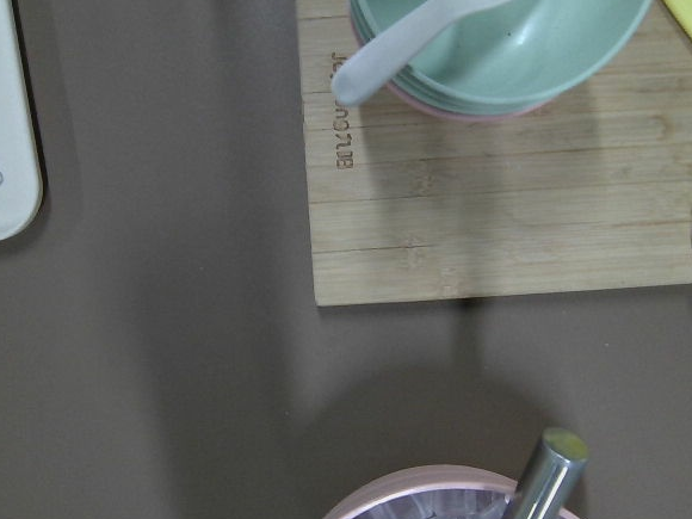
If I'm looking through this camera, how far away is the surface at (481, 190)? 13.4 inches
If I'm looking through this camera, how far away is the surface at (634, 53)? 13.3 inches
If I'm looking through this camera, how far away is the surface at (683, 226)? 13.3 inches
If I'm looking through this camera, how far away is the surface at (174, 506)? 14.2 inches
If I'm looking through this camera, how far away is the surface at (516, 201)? 13.4 inches
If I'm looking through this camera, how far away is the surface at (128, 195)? 14.1 inches
